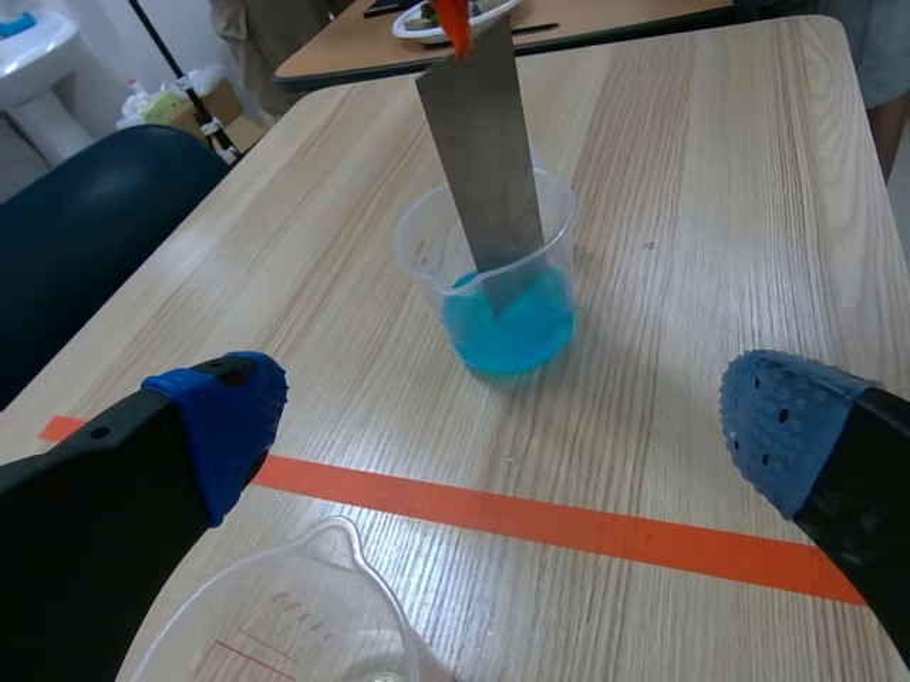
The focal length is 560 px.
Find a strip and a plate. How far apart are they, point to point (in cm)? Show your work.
Strip: pixel (791, 567), depth ≈ 21.8 cm
Plate: pixel (428, 36), depth ≈ 69.0 cm
Gap across the image ≈ 50.8 cm
Depth gap = 69.0 − 21.8 = 47.2 cm
Distance = √(gap across the image² + depth gap²) = √(50.8² + 47.2²) = 69.3 cm
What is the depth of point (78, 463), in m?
0.068
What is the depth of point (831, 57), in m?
0.454
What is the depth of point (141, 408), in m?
0.082
